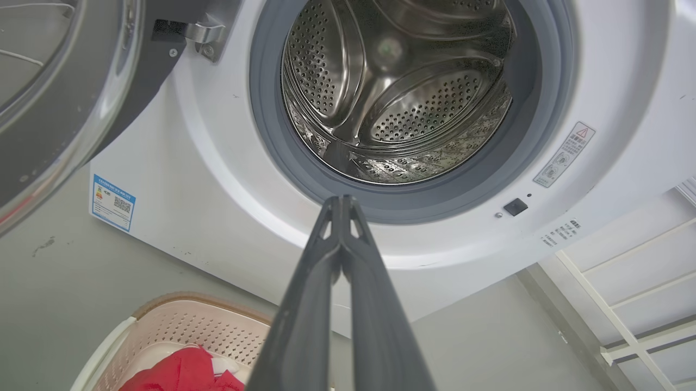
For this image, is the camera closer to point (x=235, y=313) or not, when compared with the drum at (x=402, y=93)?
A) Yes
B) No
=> A
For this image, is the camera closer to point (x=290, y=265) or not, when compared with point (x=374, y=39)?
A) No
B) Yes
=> B
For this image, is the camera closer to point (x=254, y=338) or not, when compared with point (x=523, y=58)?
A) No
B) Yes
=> A
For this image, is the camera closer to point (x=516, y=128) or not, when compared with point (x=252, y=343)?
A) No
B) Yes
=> B
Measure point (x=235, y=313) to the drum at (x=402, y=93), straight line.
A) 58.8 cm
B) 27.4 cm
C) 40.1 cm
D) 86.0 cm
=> A
